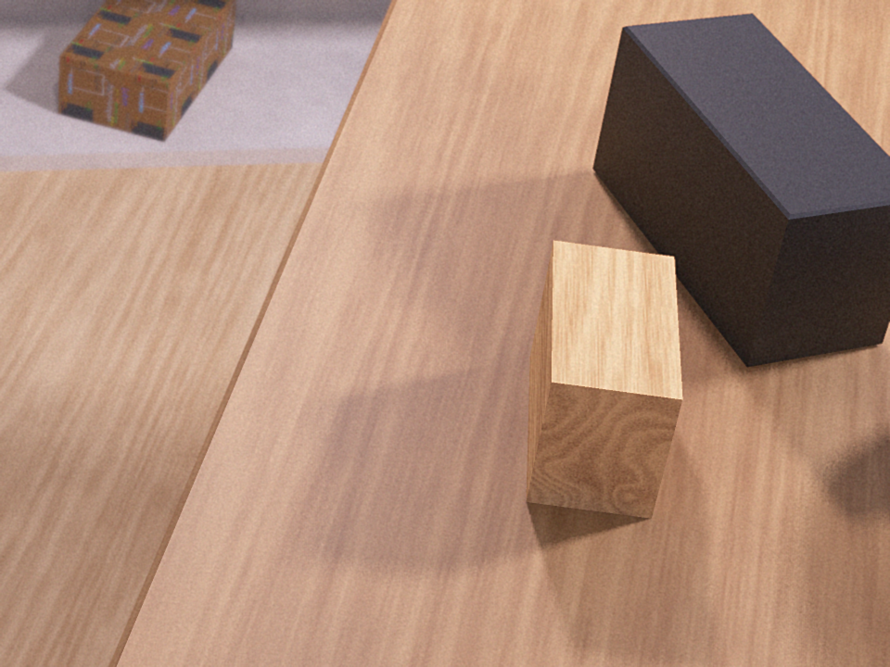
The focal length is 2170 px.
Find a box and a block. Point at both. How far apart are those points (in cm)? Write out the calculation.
Box: at (750, 186), depth ≈ 51.0 cm
Block: at (603, 380), depth ≈ 45.8 cm
Gap across the image ≈ 5.9 cm
Depth gap = 51.0 − 45.8 = 5.2 cm
Straight-line distance = √(gap across the image² + depth gap²) = √(5.9² + 5.2²) = 7.9 cm
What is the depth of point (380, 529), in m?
0.463
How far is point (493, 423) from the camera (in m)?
0.496
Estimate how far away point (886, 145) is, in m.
0.614
